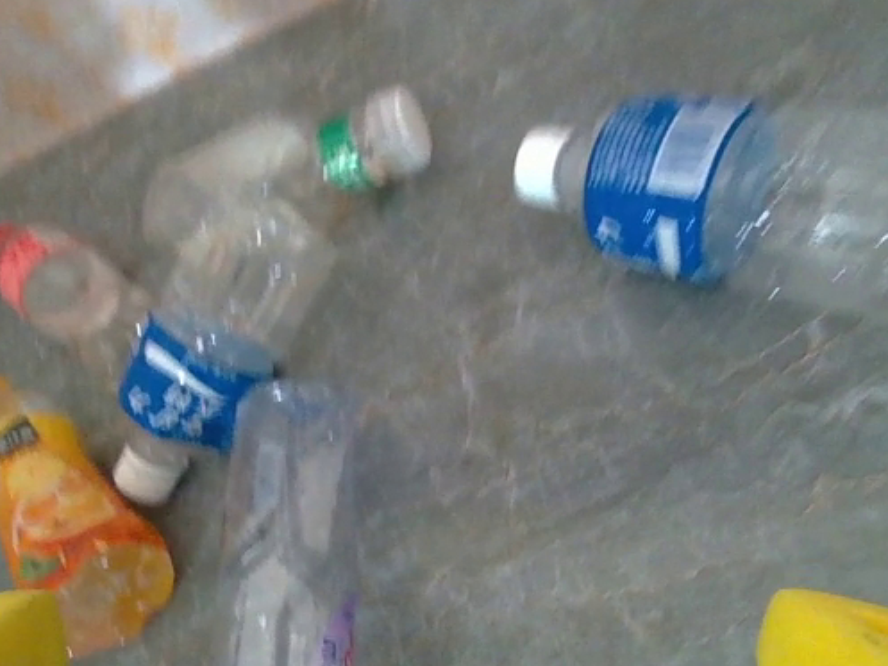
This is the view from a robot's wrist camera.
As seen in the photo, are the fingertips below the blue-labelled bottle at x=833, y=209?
yes
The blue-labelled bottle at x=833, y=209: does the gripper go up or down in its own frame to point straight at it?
up
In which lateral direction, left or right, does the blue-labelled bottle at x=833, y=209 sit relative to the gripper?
right
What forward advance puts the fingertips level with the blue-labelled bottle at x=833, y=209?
approx. 5.6 inches
